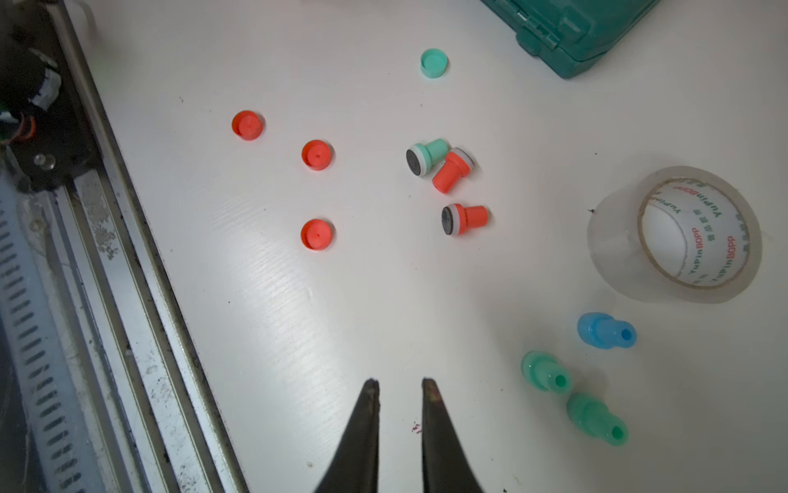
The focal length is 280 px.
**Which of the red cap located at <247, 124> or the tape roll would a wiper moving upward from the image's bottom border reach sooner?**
the tape roll

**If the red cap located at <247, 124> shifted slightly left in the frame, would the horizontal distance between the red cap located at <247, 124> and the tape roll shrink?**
no

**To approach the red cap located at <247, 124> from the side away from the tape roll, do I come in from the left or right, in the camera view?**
left

